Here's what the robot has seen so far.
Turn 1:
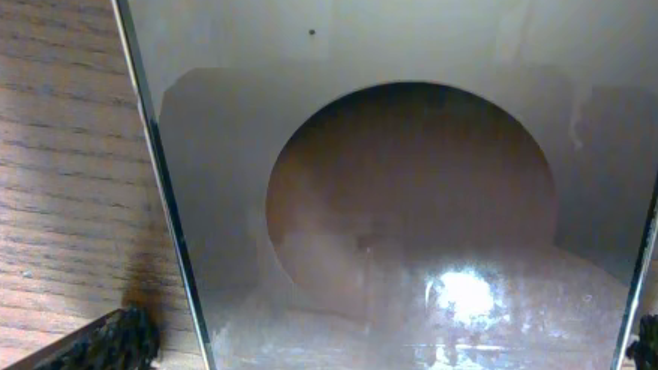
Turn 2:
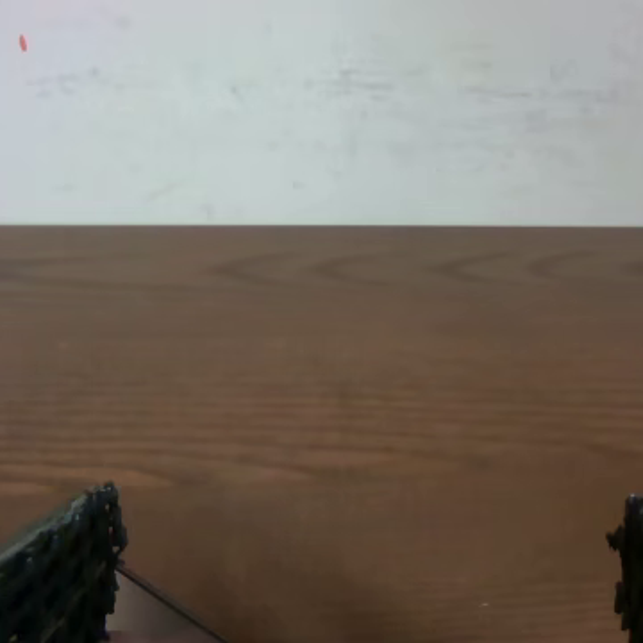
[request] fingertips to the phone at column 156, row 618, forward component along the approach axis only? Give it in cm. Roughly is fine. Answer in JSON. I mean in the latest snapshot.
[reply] {"result_cm": 10}
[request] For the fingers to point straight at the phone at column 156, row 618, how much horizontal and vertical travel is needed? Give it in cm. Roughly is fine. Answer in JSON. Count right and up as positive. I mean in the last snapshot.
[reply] {"right_cm": -10, "up_cm": -15}
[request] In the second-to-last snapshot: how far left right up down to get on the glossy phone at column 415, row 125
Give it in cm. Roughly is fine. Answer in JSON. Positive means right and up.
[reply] {"right_cm": 0, "up_cm": 4}
